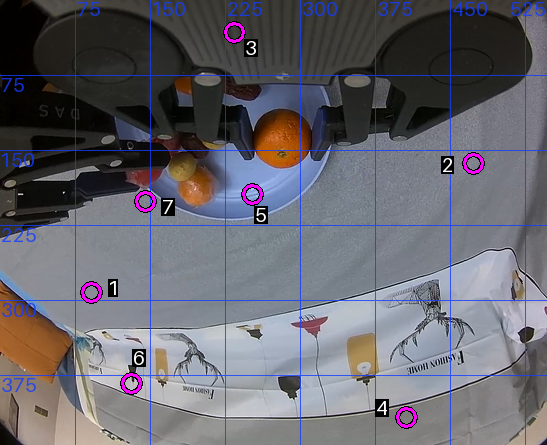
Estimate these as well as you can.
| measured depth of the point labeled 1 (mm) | 481 |
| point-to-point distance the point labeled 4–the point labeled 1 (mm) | 778 |
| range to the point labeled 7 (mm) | 287 |
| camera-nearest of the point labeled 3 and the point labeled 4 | point labeled 3 |
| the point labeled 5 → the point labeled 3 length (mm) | 225 |
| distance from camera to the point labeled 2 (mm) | 227 |
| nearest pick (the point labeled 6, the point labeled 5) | point labeled 5 |
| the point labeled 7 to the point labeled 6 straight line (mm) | 811 |
